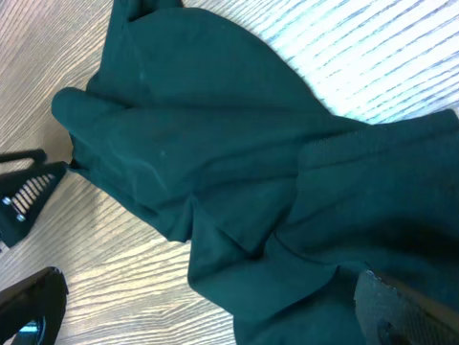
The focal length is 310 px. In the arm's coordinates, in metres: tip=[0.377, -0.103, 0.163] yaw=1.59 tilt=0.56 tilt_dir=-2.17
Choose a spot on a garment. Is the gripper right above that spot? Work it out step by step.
Garment: at (310, 196)
Spot straight below the gripper: (302, 200)
Error right in the picture ≈ 0.005 m
Error up in the picture ≈ 0.003 m
Picture right, in the arm's axes = (cos(yaw), sin(yaw)) = (cos(1.59), sin(1.59)) = (-0.019, 1.000)
Picture up, in the arm's axes = (-sin(yaw), cos(yaw)) = (-1.000, -0.019)
Move = error right · picture right + error up · picture up = 0.005 · (-0.019, 1.000) + 0.003 · (-1.000, -0.019) = (-0.003, 0.005) m
New position = tip + move = (0.377, -0.103) + (-0.003, 0.005) = (0.374, -0.098) m
Length of the move = √((-0.003)² + 0.005²) = 0.006 m
Lined up (within 0.02 m)? 0.006 < 0.02, so yes
